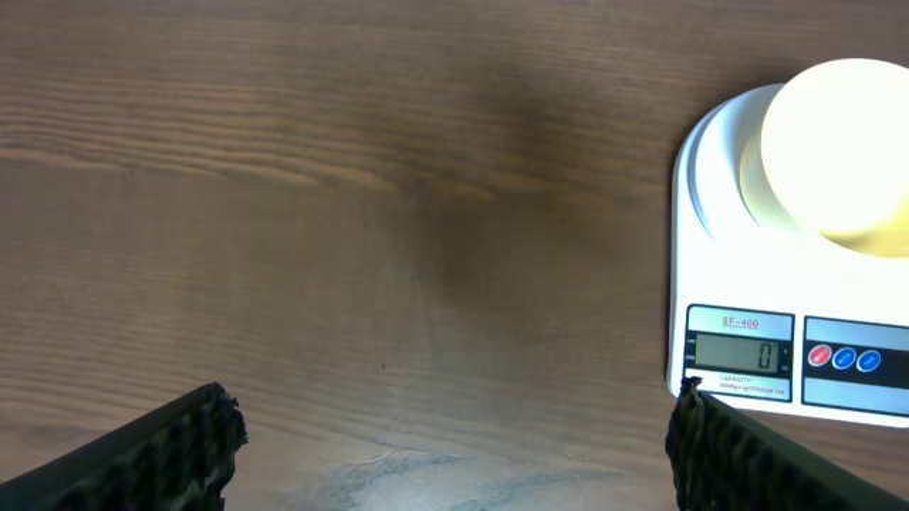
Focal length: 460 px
the scale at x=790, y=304 lateral offset from jaws: right 0.211 m
distance from camera to the scale: 0.291 m
